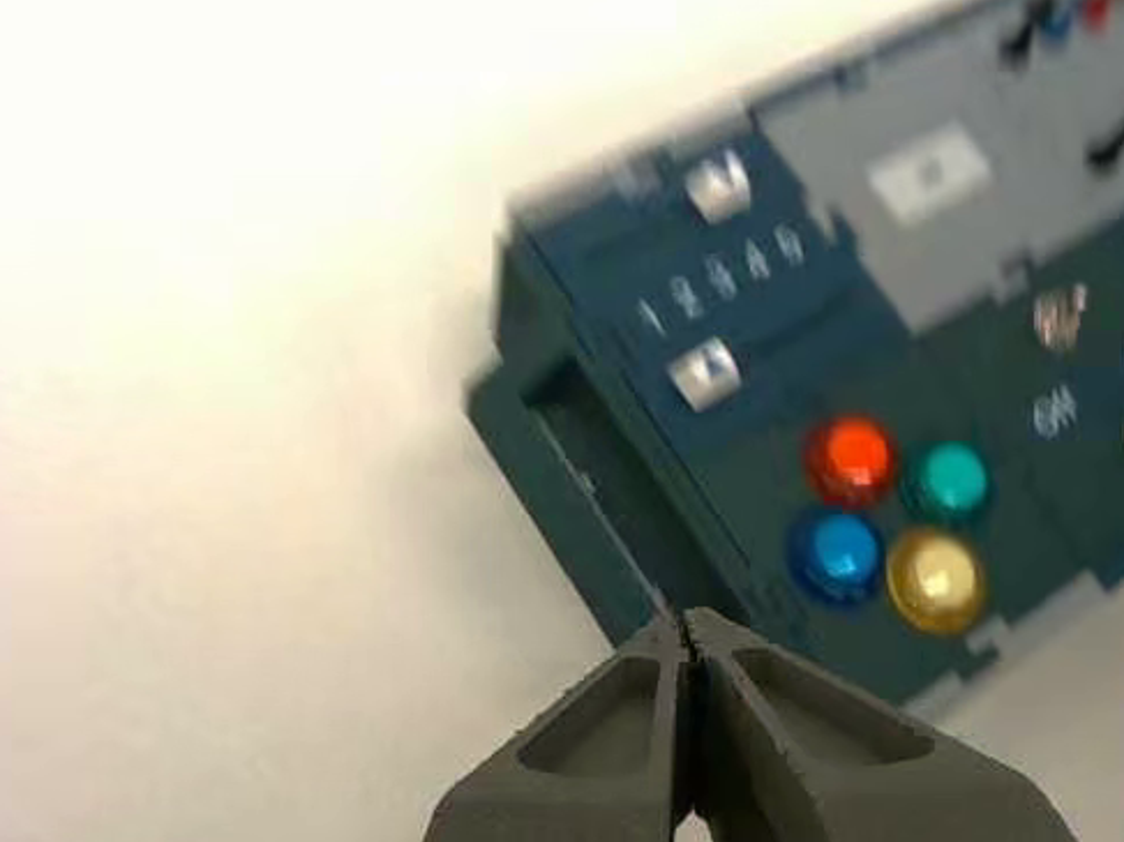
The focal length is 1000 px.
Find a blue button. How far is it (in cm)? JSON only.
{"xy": [838, 550], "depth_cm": 31.5}
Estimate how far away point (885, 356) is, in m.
0.349
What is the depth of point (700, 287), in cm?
34.8
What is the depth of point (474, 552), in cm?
39.6
